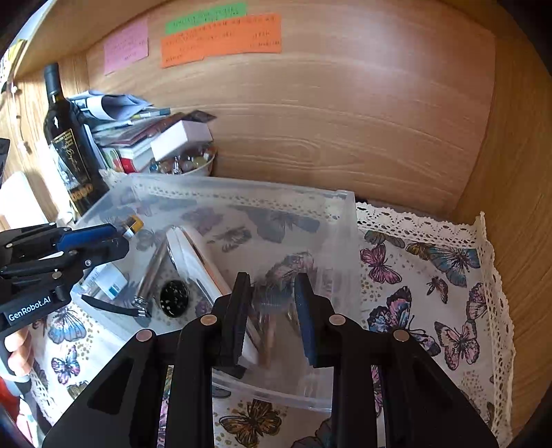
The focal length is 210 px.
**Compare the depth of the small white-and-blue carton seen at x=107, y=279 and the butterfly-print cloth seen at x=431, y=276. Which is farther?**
As for the small white-and-blue carton seen at x=107, y=279 and the butterfly-print cloth seen at x=431, y=276, the farther away is the butterfly-print cloth.

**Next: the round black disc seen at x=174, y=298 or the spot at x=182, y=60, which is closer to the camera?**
The round black disc seen at x=174, y=298 and the spot at x=182, y=60 differ in depth, and the closer of them is the round black disc seen at x=174, y=298.

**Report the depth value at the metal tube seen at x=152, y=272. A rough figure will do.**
The metal tube seen at x=152, y=272 is at a depth of 19 centimetres.

